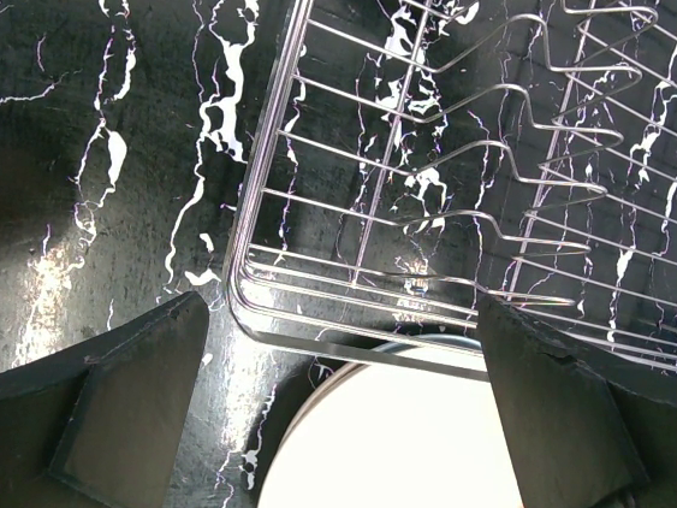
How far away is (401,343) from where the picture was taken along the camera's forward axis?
0.983 feet

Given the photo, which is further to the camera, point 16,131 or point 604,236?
point 604,236

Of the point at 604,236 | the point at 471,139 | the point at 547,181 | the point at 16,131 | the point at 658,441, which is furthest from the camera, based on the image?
the point at 604,236

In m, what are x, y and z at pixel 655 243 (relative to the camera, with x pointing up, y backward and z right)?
(0.008, -0.375, 0.261)

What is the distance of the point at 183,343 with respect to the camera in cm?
12.8

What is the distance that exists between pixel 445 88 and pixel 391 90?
38mm

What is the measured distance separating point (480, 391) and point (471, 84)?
0.672 feet

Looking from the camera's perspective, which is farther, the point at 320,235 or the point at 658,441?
the point at 320,235

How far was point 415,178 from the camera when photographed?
298 millimetres

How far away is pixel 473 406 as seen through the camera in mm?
318

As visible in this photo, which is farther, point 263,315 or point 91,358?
point 263,315

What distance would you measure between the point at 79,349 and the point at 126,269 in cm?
16.7

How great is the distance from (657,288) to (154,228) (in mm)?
391

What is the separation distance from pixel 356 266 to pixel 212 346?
98 millimetres

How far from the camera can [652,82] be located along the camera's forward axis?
0.348 metres

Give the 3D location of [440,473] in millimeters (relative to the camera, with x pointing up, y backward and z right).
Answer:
(-149, -317, 70)

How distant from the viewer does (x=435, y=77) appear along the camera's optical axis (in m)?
0.292

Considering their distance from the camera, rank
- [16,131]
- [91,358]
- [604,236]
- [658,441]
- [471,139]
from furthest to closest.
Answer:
1. [604,236]
2. [471,139]
3. [16,131]
4. [91,358]
5. [658,441]

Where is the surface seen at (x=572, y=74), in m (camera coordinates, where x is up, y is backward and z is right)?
(0.127, -0.323, 0.166)

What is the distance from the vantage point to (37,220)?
0.775 ft

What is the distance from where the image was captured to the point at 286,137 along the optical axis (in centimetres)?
26.9

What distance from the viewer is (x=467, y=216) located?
314 millimetres

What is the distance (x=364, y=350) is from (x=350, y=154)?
12.0 cm
